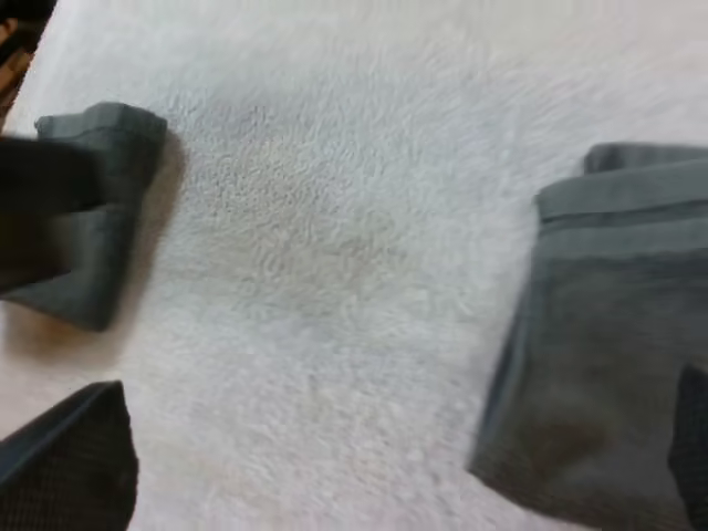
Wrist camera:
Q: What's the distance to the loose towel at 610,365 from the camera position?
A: About 28 cm from the camera.
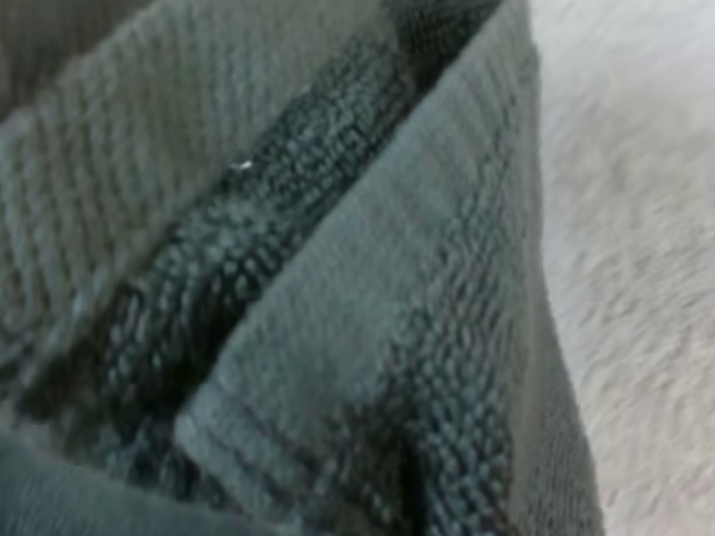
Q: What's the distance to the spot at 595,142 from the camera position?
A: About 21 cm from the camera.
